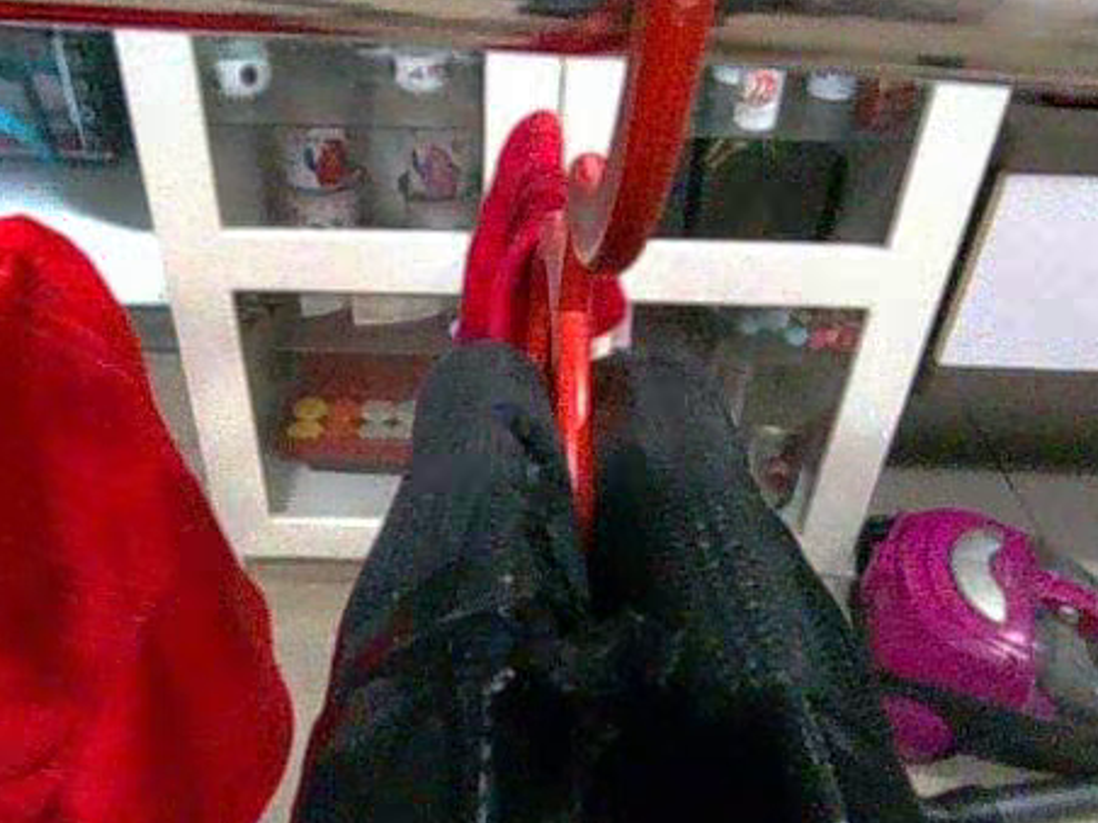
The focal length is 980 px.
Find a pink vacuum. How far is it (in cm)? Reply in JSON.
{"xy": [1002, 629], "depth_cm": 84.5}
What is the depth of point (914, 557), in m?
0.897
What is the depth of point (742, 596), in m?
0.063
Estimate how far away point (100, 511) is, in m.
0.353
